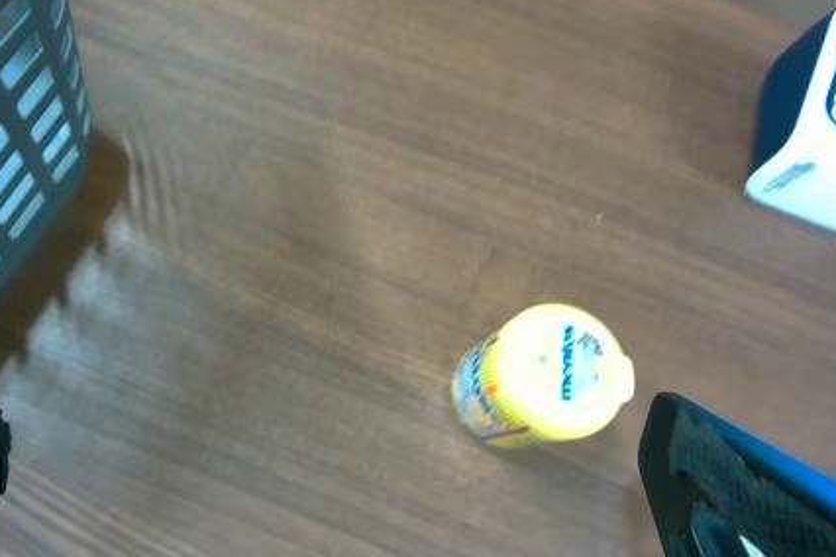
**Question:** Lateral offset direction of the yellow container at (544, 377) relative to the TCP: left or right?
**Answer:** Right

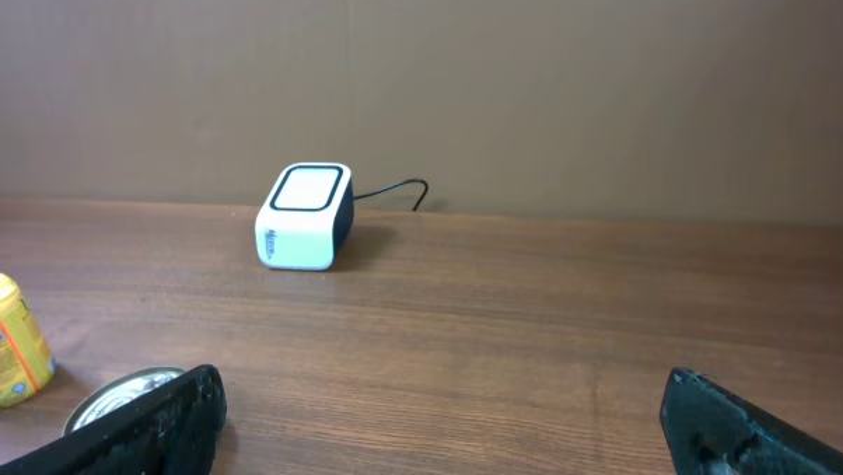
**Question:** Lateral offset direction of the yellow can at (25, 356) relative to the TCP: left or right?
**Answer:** Left

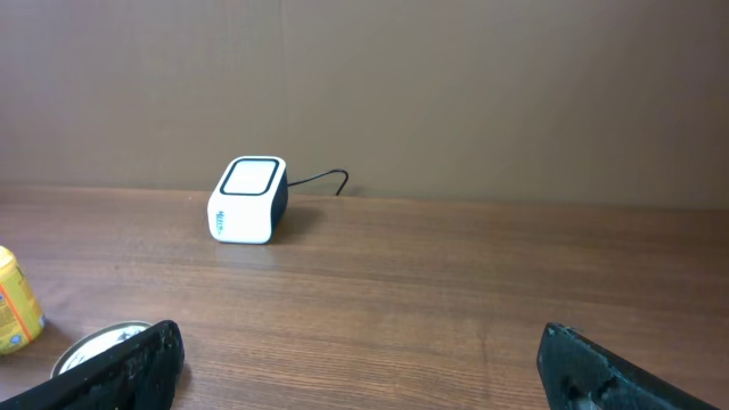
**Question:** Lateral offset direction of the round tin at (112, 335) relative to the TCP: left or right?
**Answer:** Left

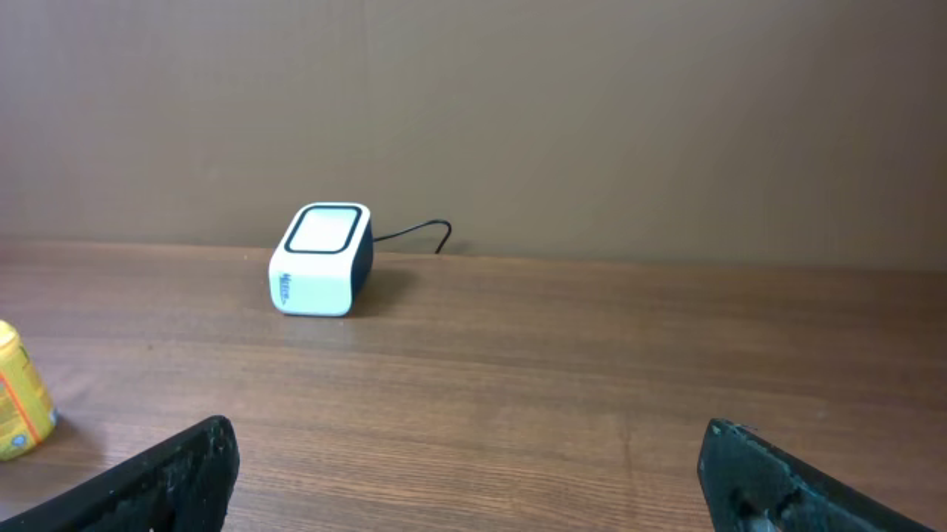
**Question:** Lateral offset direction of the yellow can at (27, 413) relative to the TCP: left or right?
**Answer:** Left

